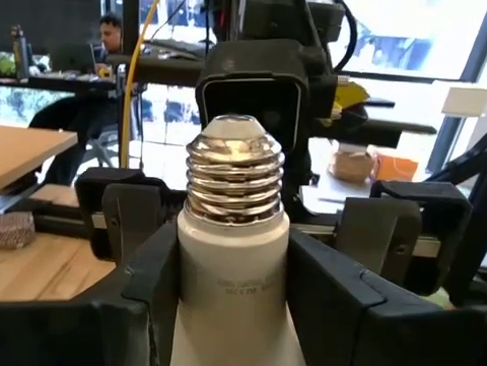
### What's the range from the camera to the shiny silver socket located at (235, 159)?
Approx. 83 mm

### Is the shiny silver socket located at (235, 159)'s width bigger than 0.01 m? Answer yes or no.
Yes

